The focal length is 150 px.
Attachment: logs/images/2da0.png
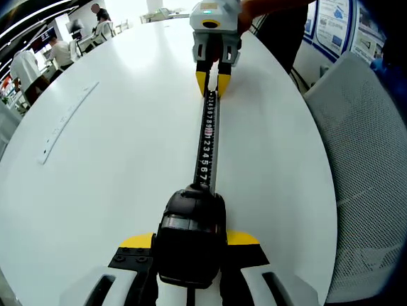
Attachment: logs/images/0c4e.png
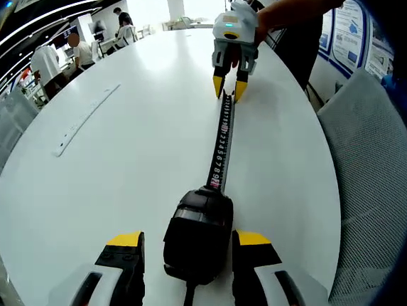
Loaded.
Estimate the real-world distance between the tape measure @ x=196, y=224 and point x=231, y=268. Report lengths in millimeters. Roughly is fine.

103 mm

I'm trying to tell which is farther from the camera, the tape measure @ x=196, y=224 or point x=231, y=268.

point x=231, y=268

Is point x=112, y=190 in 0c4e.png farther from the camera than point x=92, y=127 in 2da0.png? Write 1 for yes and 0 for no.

0

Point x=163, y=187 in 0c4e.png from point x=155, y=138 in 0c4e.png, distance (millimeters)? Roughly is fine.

93 mm

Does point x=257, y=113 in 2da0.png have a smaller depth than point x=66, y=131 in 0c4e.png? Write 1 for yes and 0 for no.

1

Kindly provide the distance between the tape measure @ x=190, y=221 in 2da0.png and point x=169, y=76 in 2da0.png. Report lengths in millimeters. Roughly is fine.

340 mm

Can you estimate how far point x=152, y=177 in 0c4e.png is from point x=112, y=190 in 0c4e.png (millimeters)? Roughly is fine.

67 mm

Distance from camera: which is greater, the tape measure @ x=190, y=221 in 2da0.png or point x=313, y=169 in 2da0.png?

point x=313, y=169 in 2da0.png

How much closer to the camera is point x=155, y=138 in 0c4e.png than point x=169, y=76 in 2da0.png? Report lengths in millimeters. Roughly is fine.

79 mm

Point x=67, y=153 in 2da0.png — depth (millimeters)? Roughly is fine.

211 mm

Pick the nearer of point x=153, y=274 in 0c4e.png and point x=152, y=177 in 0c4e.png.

point x=153, y=274 in 0c4e.png

